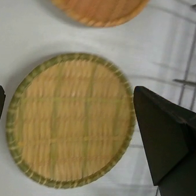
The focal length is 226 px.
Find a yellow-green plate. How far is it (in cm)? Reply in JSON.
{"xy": [71, 118], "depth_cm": 29.8}
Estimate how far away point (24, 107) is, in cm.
26.9
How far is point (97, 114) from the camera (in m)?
0.31
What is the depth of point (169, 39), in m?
0.36
